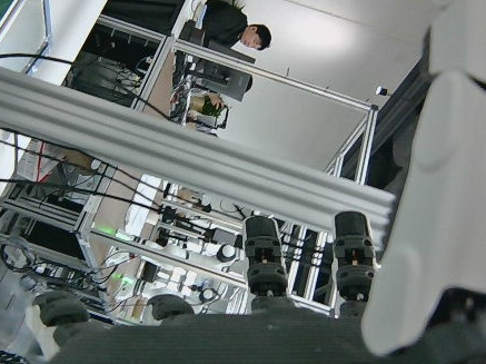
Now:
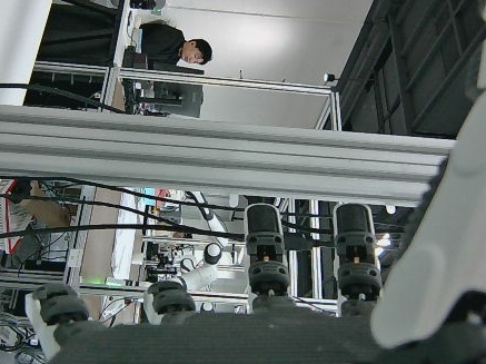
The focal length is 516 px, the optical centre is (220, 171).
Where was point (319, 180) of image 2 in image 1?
[276, 201]
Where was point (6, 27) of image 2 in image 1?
out of view
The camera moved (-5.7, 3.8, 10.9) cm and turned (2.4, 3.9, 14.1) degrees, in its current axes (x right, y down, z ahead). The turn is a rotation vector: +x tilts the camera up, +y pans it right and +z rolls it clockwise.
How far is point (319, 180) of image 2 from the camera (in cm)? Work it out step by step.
Match in image 1: (276, 201)
Lens distortion: small
Without the rotation = (276, 201) rotated by (-2.4, -3.9, -14.1) degrees = (249, 212)
Parallax in x = 249 - 319 = -70 px
Pixels from centre = 249 - 220 = 29 px
Depth = (focal length * move right - pixels from centre * move ahead) / parallax = (516 * (-5.7) - 29 * 10.9) / (-70) = (-2941.2 - 316.1) / (-70) = -3257.3 / (-70) = 46.5 cm
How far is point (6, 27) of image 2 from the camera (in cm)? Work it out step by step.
Match in image 1: out of view, so can't triangulate
Depth: about 109.5 cm
